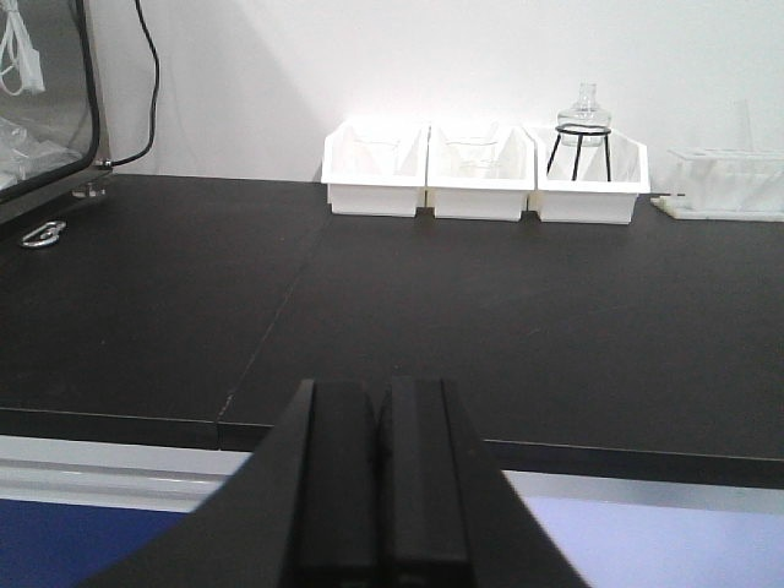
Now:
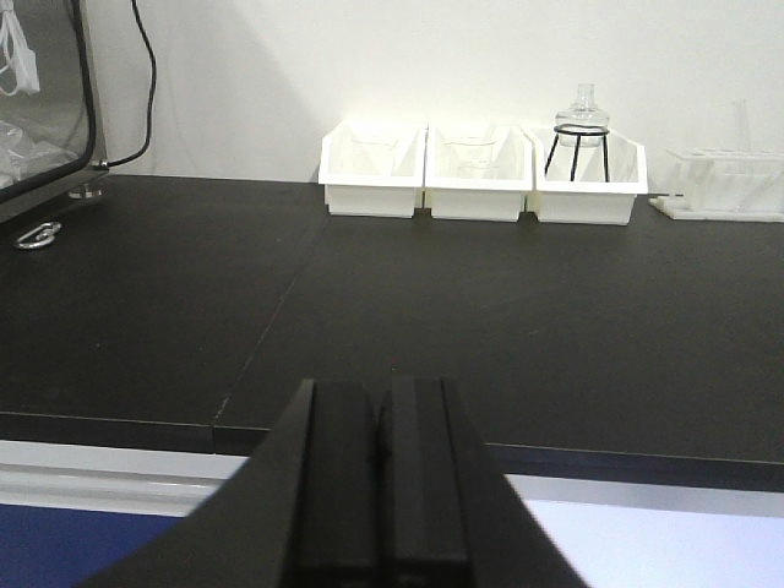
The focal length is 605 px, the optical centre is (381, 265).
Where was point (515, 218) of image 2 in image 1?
[517, 217]
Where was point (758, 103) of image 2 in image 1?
[760, 103]
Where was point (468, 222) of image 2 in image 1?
[470, 221]
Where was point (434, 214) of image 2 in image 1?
[436, 214]
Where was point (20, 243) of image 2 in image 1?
[24, 241]
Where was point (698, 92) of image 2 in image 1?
[700, 92]
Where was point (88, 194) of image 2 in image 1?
[92, 193]
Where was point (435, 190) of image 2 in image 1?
[437, 189]
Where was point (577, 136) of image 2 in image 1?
[579, 136]
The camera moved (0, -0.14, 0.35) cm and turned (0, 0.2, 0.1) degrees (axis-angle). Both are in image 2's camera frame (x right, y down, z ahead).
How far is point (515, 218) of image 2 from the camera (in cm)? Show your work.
In image 1: (517, 217)
Lens distortion: small
With the camera's turn undone = (517, 217) rotated by (0, -0.2, -0.1) degrees = (515, 217)
Shift in y = 217 - 218 = -1 px, too small to triangulate
Depth ≈ 90.2 cm
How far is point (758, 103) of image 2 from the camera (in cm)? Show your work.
In image 1: (760, 103)
Lens distortion: small
With the camera's turn undone = (760, 103) rotated by (0, -0.2, -0.1) degrees = (757, 103)
Shift in x = 757 - 758 = -1 px, too small to triangulate
Depth ≈ 101.9 cm
